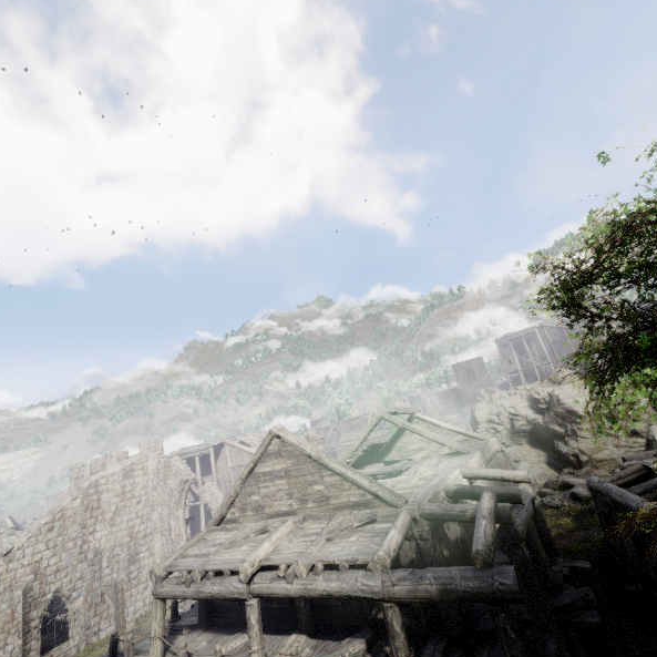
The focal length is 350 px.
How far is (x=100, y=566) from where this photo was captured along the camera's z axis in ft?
77.5

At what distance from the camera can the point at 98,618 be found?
2257 cm

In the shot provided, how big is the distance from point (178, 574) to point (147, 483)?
870 centimetres

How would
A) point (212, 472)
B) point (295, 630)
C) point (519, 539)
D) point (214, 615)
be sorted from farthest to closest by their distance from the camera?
1. point (212, 472)
2. point (214, 615)
3. point (295, 630)
4. point (519, 539)

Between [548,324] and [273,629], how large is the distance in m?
54.7

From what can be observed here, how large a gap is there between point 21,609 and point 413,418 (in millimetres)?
25002

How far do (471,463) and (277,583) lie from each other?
32.5 feet

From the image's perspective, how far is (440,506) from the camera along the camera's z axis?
9.85m

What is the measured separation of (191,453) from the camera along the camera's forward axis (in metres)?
39.8

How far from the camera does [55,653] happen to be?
20490mm

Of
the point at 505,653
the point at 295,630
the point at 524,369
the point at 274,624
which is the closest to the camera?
the point at 505,653

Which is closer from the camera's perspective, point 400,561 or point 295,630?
point 400,561

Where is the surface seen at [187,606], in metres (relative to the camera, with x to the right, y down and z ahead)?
(-8.09, 16.14, 20.50)

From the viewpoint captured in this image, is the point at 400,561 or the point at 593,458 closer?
the point at 400,561

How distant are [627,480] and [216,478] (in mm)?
34897

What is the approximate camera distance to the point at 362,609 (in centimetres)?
1035

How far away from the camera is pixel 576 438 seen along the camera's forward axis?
80.1 feet

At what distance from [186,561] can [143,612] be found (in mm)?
19010

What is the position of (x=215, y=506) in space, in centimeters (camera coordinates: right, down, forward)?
(-814, 1303, 2568)

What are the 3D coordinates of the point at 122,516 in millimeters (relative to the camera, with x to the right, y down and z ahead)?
(-14848, 13737, 25738)

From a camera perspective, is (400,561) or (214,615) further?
(214,615)

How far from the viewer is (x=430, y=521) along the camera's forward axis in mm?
10039

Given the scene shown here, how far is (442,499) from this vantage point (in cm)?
1148
